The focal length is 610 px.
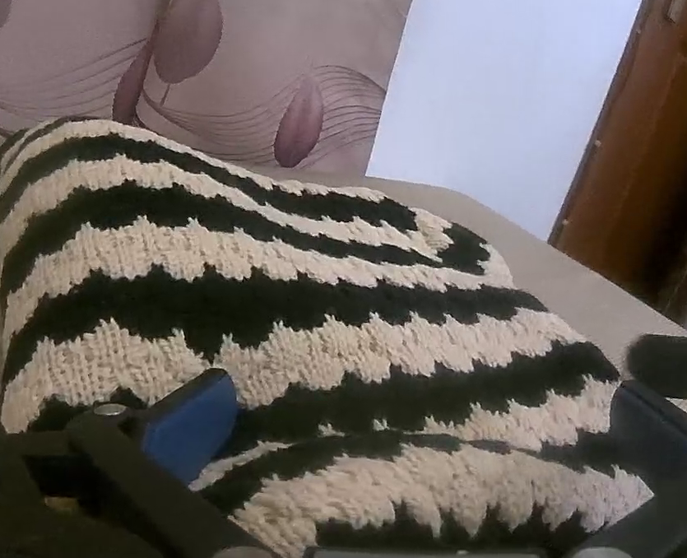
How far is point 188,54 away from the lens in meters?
0.424

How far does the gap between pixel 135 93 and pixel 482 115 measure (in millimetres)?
406

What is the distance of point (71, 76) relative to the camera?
15.88 inches

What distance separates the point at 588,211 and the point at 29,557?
3.152 ft

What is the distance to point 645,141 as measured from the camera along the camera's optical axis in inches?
36.03

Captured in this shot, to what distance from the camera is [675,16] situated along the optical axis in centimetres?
79.6

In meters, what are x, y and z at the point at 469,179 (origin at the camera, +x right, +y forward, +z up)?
(0.151, 0.726, 0.119)

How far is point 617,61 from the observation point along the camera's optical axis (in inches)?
30.38

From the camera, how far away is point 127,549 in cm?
6.4

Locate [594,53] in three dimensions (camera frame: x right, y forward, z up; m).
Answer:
(0.330, 0.735, 0.301)

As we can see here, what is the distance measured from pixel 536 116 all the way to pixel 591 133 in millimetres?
138

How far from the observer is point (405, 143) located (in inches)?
25.31

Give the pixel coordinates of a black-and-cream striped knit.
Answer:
[302,316]

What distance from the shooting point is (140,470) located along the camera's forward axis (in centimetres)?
8.3
